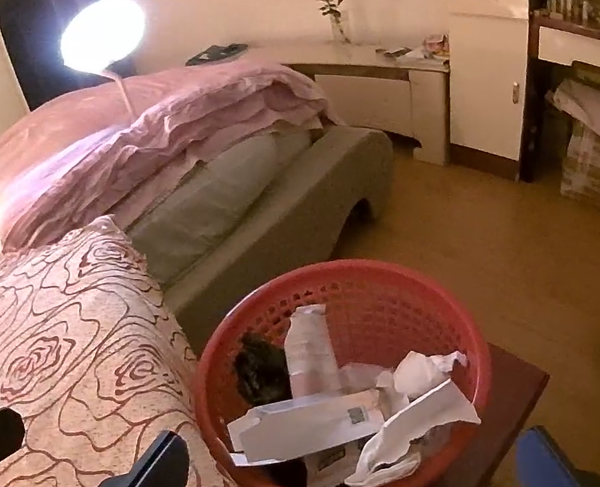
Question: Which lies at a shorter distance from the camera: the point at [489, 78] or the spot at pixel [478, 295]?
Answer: spot at pixel [478, 295]

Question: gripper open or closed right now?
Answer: The gripper is open.

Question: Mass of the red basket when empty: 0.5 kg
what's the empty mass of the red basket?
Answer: The red basket has an empty mass of 0.5 kg.

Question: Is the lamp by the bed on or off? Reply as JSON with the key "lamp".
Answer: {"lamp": "on"}

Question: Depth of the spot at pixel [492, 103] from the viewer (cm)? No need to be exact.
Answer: 125

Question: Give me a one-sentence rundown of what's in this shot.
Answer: A bedroom with a rumpled pink quilt on a bed, a patterned cover at the left, pale furniture along the wall, and a red plastic basket of discarded paper and packaging in the foreground.

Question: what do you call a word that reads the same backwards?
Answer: a palindrome

